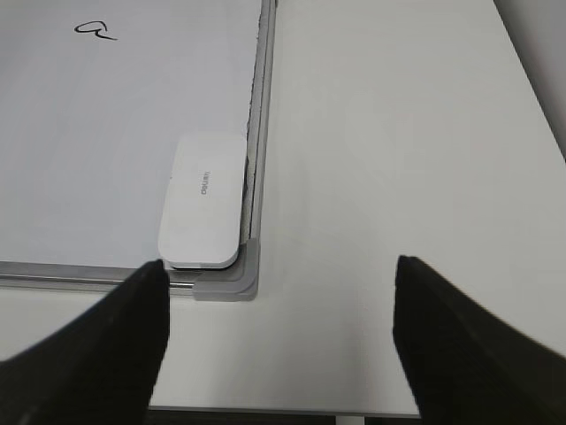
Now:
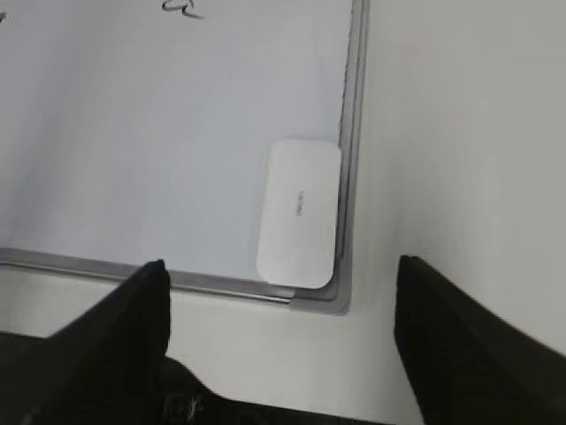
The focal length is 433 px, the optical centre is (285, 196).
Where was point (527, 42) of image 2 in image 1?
[409, 67]
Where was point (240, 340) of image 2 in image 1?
hidden
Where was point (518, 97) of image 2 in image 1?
[405, 107]
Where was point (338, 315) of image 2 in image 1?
[246, 301]
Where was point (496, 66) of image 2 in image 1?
[385, 84]
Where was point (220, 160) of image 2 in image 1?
[123, 156]
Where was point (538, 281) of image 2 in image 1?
[437, 253]
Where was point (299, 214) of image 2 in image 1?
[203, 193]
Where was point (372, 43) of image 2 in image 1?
[277, 65]
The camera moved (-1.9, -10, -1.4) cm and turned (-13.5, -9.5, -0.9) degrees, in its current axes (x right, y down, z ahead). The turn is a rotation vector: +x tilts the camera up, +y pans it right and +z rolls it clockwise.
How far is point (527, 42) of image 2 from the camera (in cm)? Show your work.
Same point in image 1: (409, 67)
Lens distortion: small
Without the rotation = (409, 67) rotated by (13.5, 9.5, 0.9) degrees = (514, -66)
Disparity in y = -66 - 42 = -108 px
Pixels from centre = -66 - 196 = -262 px
Depth = (focal length × move down - pixels from centre × move ahead) / disparity = (433 × (-10) - (-262) × (-1.4)) / (-108) = (-4330 - 366.8) / (-108) = -4696.8 / (-108) = 43.5 cm
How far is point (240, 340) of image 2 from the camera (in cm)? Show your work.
Same point in image 1: hidden, so can't triangulate
Estimated depth ≈ 36.0 cm
